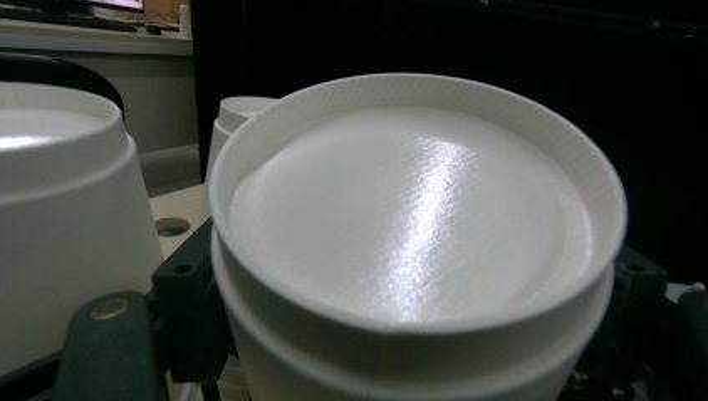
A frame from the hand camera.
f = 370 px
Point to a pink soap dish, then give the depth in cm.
This photo doesn't show any pink soap dish.
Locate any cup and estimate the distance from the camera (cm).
(418, 225), 8.2cm
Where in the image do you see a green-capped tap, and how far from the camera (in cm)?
No green-capped tap in view, so I can't say.
